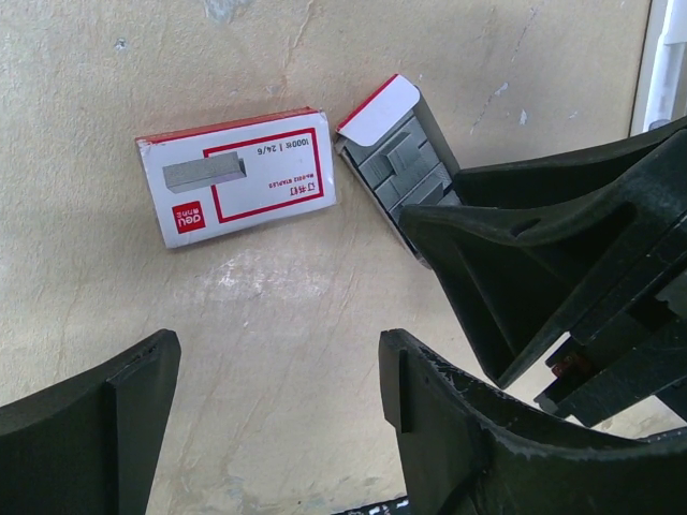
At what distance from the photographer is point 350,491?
265mm

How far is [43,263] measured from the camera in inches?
6.07

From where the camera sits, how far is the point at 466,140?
229 millimetres

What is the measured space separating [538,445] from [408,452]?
65mm

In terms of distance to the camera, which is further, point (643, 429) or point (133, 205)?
point (643, 429)

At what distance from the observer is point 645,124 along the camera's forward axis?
0.275 meters

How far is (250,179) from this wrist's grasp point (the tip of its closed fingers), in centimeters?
6.0

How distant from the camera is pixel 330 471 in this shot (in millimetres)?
252

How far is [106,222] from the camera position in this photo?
0.528 feet

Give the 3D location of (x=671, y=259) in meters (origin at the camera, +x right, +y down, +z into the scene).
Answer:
(0.061, 0.000, 0.090)

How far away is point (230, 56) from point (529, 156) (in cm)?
16.5

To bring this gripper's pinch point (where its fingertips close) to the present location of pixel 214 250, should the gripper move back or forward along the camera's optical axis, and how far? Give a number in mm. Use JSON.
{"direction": "forward", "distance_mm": 37}

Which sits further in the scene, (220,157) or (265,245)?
(265,245)

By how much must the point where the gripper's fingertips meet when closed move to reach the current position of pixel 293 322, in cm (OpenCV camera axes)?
(-0.4, 0.4, 6.5)

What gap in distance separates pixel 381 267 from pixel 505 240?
95mm

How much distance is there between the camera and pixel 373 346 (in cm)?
23.9

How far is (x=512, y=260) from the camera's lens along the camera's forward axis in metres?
0.150

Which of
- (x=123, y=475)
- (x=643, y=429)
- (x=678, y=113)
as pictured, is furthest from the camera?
(x=643, y=429)

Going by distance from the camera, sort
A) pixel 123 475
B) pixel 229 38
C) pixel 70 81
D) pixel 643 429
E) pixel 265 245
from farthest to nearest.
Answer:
pixel 643 429 > pixel 265 245 > pixel 229 38 > pixel 70 81 > pixel 123 475

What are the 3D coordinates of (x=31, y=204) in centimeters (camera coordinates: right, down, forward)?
(-10.6, -1.8, 14.8)

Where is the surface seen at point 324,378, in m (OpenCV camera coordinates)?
(-0.010, 0.060, 0.230)

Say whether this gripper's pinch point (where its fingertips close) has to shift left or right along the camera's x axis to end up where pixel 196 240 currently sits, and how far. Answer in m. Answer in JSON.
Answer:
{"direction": "left", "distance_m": 0.034}

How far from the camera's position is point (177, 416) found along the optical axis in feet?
0.648

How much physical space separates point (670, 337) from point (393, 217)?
0.125 metres

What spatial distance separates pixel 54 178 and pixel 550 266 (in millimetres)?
157

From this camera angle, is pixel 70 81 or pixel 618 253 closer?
pixel 618 253

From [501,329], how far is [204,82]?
0.136 metres
